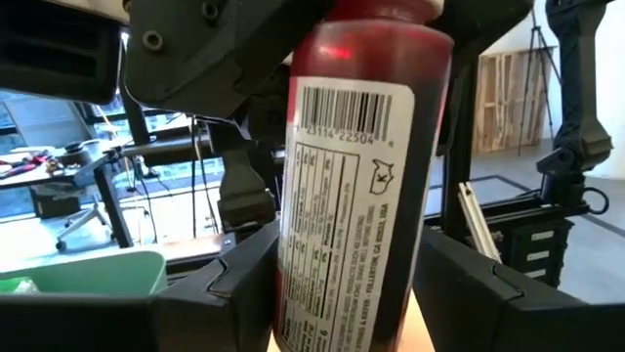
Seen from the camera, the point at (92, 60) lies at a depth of 10 centimeters.
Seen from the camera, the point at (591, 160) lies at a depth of 56 centimeters.
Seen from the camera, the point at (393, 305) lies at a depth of 7 centimeters.
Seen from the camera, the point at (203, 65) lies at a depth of 8 centimeters.
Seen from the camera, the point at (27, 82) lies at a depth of 9 centimeters.
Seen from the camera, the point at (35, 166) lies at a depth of 164 centimeters.
